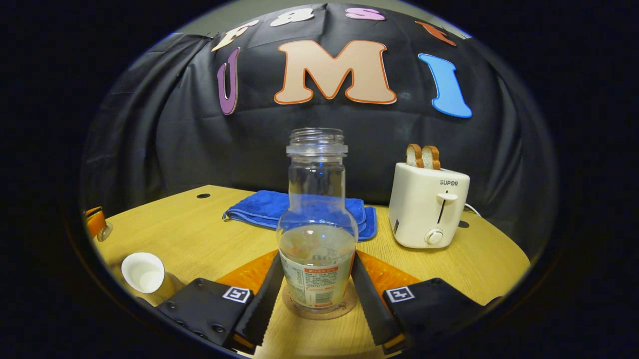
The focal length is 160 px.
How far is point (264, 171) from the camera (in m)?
0.544
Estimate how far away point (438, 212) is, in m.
0.207
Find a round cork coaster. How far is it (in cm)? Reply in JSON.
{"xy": [351, 297], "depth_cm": 14.5}
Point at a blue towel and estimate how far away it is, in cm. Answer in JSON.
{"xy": [260, 210], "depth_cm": 37.4}
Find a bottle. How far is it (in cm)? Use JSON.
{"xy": [318, 231], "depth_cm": 9.6}
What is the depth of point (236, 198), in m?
0.508
